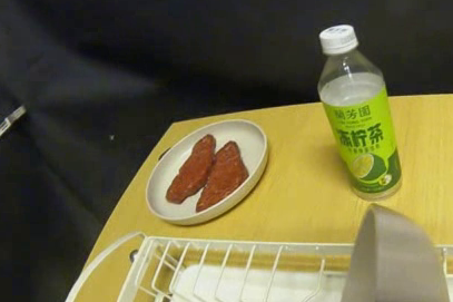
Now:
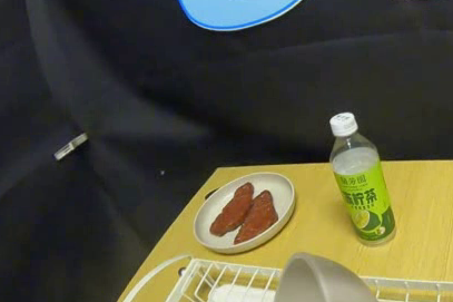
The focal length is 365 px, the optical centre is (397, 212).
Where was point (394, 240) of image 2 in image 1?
[401, 190]
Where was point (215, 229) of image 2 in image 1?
[172, 195]
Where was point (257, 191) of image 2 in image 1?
[220, 143]
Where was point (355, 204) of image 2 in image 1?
[354, 146]
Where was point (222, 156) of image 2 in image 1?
[175, 110]
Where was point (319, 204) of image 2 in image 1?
[299, 153]
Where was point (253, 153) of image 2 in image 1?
[212, 102]
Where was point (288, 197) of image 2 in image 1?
[260, 148]
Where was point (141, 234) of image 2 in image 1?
[94, 211]
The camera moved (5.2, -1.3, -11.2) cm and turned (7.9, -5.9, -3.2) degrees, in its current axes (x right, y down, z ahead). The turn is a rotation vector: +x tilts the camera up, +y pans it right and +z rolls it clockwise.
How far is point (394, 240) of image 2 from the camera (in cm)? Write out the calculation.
In image 1: (401, 190)
Lens distortion: small
Corrected for the turn = (401, 190) rotated by (-7.9, 5.9, 3.2) degrees = (439, 242)
Disparity in x = 439 - 394 = 45 px
Pixels from centre = 439 - 397 = 42 px
Depth = (focal length * move right - pixels from centre * move ahead) / disparity = (365 * 5.2 - 42 * (-11.2)) / 45 = (1898 - (-470.4)) / 45 = 2368.4 / 45 = 52.6 cm
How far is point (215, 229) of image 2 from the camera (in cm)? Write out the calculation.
In image 1: (172, 195)
Lens distortion: too large to triangulate
Estimated depth ≈ 58.8 cm
